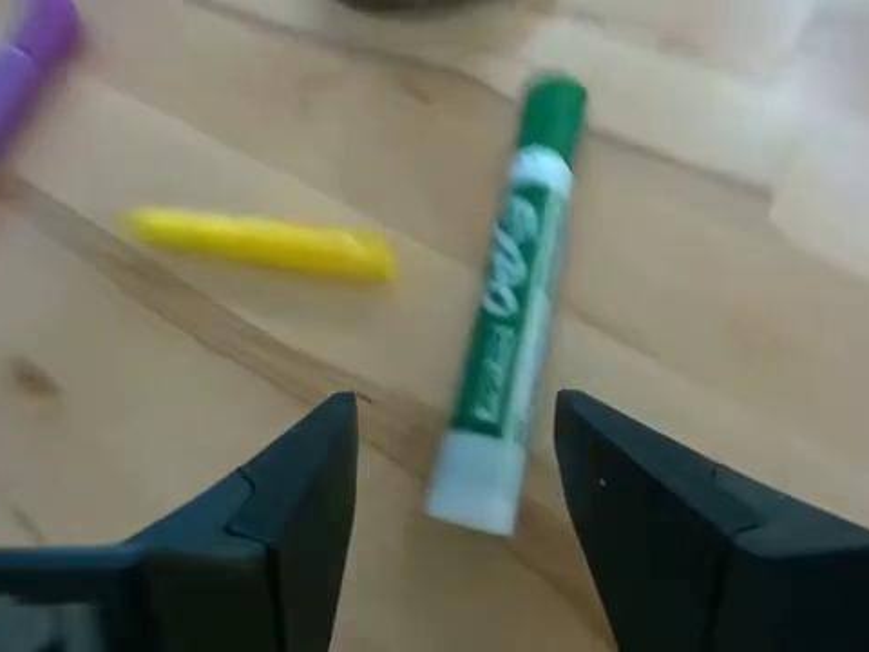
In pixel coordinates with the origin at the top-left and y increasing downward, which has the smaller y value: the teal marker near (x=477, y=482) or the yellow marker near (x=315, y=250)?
the yellow marker
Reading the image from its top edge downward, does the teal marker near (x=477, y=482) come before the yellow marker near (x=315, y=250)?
no
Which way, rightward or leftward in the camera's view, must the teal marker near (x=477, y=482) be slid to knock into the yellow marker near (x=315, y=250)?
leftward
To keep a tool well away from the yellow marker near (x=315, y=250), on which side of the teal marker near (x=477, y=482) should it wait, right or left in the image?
right
